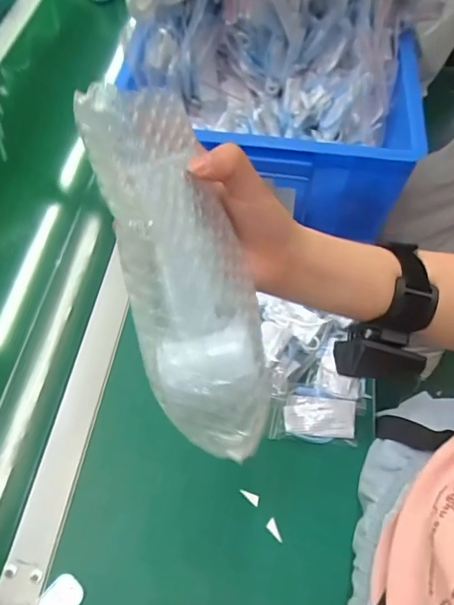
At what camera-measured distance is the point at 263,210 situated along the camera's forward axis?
27.8cm

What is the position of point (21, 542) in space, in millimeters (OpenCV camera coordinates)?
(-195, 228, 443)

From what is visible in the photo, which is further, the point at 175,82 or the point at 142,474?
the point at 175,82

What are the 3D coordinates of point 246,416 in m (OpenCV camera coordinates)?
(0.011, 0.065, 0.264)

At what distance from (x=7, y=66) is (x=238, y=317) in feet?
2.885

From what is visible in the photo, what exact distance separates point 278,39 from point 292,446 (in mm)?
493

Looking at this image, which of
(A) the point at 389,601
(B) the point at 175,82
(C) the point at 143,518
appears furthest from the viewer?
(B) the point at 175,82

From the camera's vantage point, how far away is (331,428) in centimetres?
48.8

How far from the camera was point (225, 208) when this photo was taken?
0.889ft

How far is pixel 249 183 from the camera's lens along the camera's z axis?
0.869ft

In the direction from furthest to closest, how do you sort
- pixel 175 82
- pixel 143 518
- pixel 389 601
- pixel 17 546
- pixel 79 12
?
pixel 79 12 → pixel 175 82 → pixel 143 518 → pixel 17 546 → pixel 389 601

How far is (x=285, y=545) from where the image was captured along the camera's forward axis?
47.8cm

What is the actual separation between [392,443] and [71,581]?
1.045 ft

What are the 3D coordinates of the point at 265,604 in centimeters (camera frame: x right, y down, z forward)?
(3.8, 29.8, 45.9)

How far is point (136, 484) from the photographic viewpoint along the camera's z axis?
0.492 m

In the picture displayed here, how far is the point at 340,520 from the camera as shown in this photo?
47.4cm

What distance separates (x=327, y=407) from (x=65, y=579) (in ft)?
0.979

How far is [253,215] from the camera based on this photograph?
27.6 cm

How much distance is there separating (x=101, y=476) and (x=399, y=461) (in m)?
0.297

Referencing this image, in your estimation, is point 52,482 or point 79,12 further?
point 79,12

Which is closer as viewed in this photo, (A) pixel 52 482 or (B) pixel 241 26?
(A) pixel 52 482

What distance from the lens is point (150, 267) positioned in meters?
0.218

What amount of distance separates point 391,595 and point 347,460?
6.86 inches
